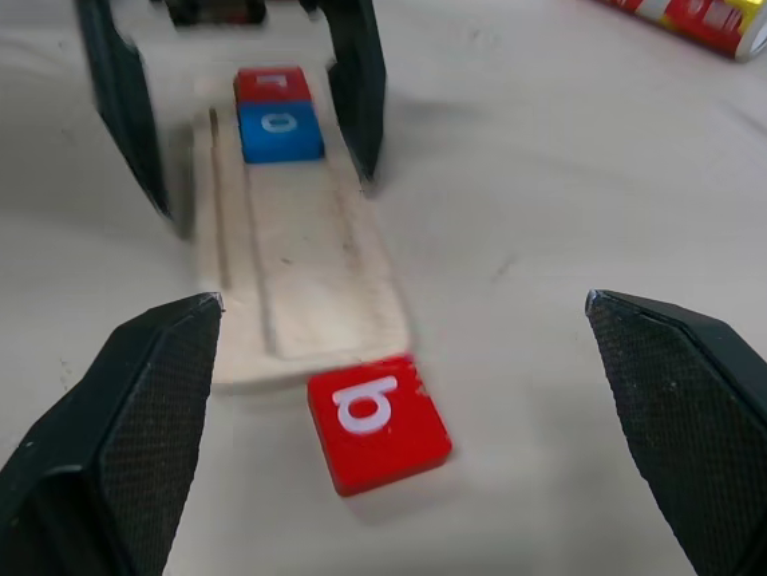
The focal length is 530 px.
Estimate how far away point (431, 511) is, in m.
0.125
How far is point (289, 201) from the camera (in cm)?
19.4
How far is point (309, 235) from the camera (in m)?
0.183
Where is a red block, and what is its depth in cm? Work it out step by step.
Position in the image: (380, 429)
Edge pixels: (362, 366), (397, 480)
Apparent size = sqrt((397 - 362)^2 + (480 - 366)^2) = 119 px
Actual size: about 3.0 cm
Depth = focal length * actual size / apparent size = 530 * 3.0 / 119 = 13.4 cm
